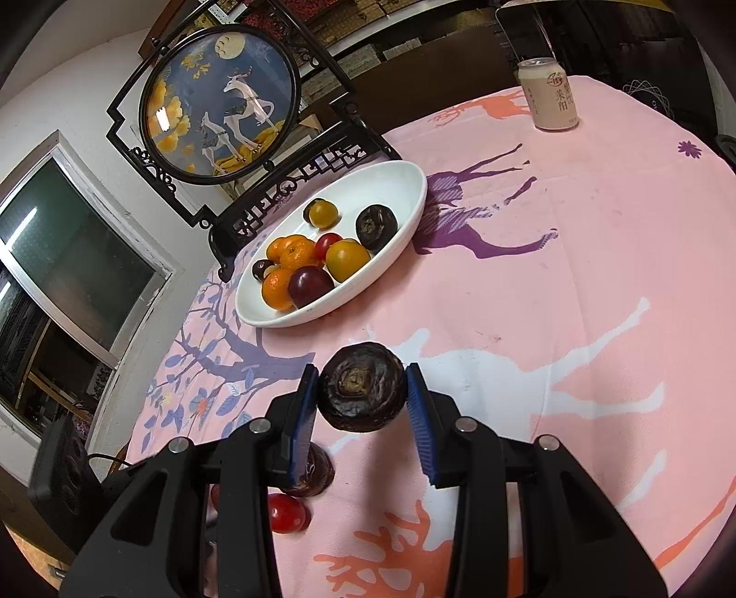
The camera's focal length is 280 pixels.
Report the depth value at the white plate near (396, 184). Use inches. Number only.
12.2
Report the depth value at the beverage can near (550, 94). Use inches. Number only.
8.0
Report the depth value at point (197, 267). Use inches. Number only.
49.8
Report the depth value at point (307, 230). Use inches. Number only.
15.3
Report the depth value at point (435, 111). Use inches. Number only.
34.8
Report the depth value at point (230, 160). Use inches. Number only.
16.5
